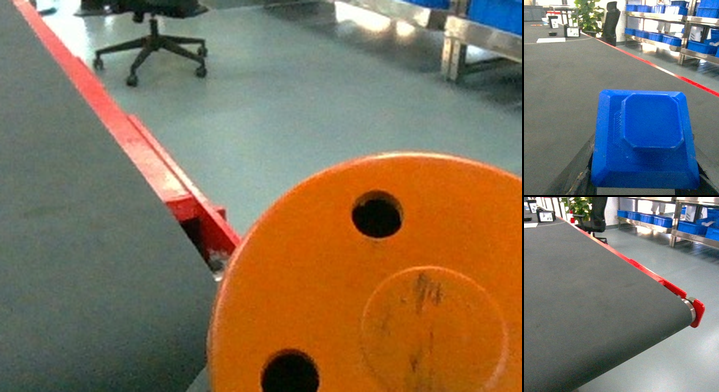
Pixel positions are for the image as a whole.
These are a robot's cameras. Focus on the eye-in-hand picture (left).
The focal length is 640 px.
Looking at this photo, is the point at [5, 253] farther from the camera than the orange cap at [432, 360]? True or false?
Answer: true
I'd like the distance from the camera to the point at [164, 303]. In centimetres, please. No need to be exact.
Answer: 47 centimetres
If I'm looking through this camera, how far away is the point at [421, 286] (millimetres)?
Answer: 64 millimetres
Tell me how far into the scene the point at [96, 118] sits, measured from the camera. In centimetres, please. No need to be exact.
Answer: 78 centimetres
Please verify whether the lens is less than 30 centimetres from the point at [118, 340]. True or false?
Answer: false
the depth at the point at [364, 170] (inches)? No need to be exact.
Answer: 3 inches
